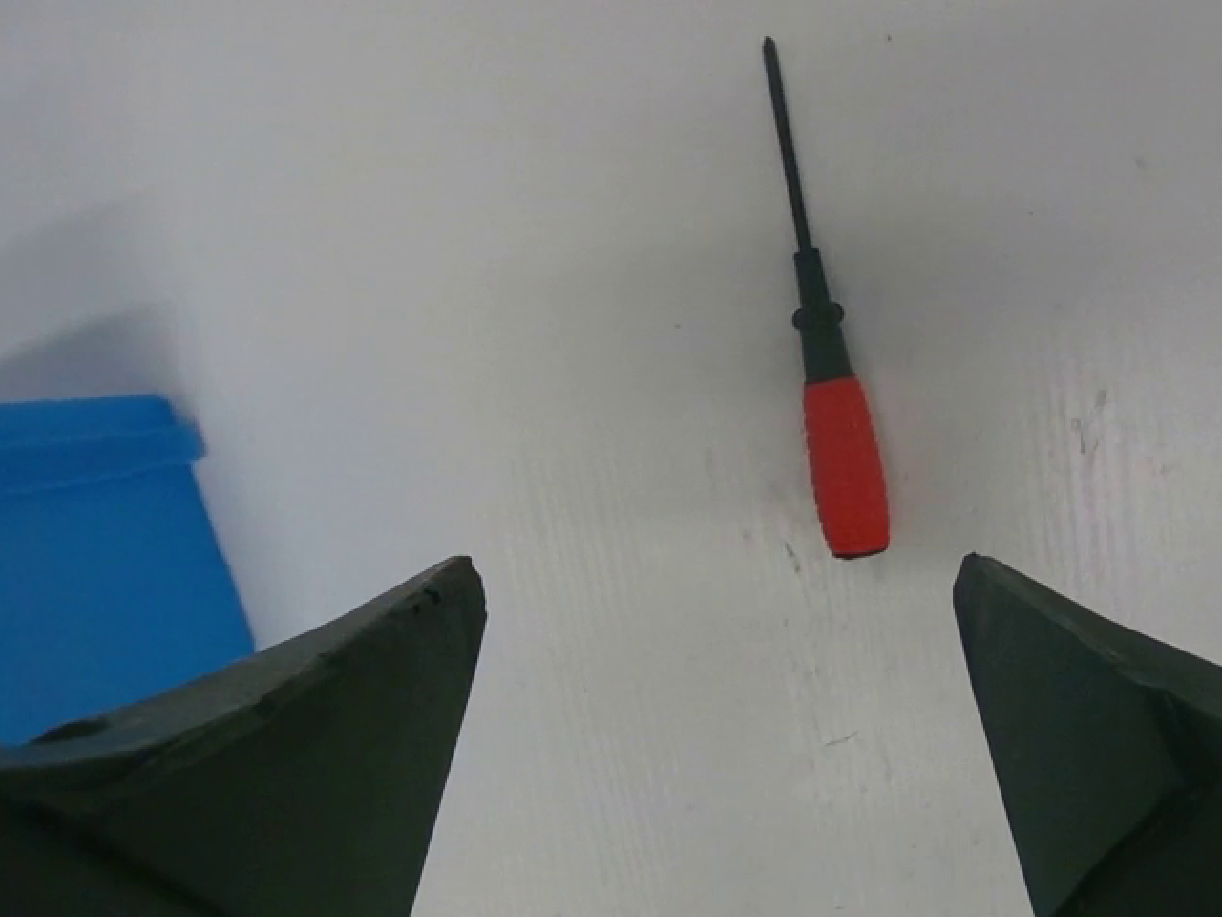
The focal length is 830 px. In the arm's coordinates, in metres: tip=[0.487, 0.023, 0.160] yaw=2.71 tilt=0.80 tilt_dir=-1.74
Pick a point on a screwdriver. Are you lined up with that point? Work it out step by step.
Screwdriver: pixel (842, 447)
Spot straight below the gripper: (819, 483)
Gap right in the picture ≈ 0.007 m
Gap up in the picture ≈ 0.011 m
Picture right, in the arm's axes = (cos(yaw), sin(yaw)) = (cos(2.71), sin(2.71)) = (-0.908, 0.418)
Picture up, in the arm's axes = (-sin(yaw), cos(yaw)) = (-0.418, -0.908)
Move = gap right * picture right + gap up * picture up = 0.007 * (-0.908, 0.418) + 0.011 * (-0.418, -0.908) = (-0.011, -0.007) m
Goal = tip + move = (0.487, 0.023) + (-0.011, -0.007) = (0.476, 0.016) m
Distance to move = sqrt((-0.011)^2 + (-0.007)^2) = 0.013 m
Lined up (within 0.02 m)? 0.013 < 0.02, so yes
